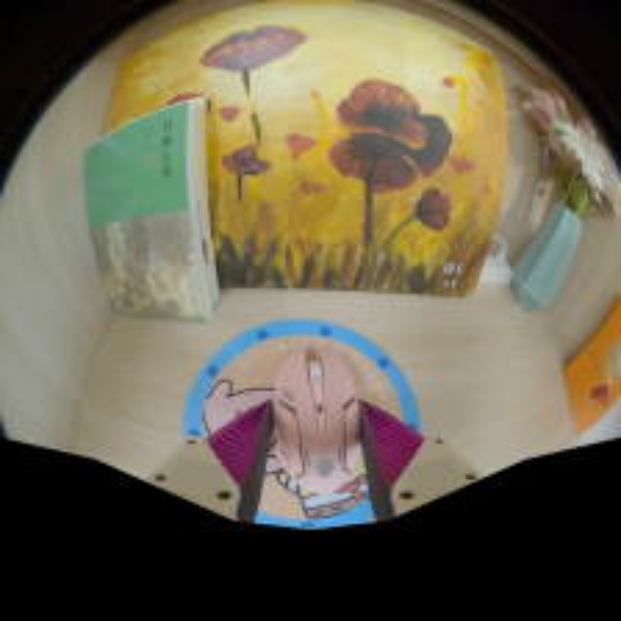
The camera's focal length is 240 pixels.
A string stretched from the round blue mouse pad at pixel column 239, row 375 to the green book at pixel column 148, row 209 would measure 0.19 m.
